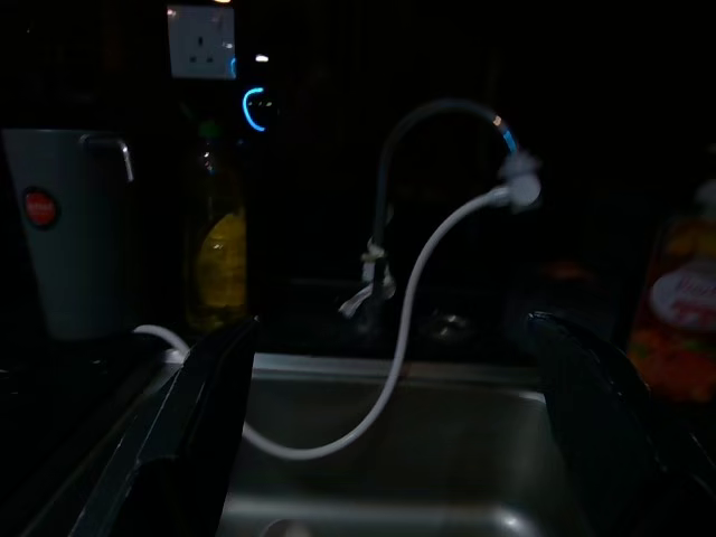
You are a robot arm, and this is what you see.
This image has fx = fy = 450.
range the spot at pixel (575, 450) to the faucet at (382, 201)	459mm
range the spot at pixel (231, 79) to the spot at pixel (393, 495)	548mm
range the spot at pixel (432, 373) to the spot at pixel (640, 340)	228mm
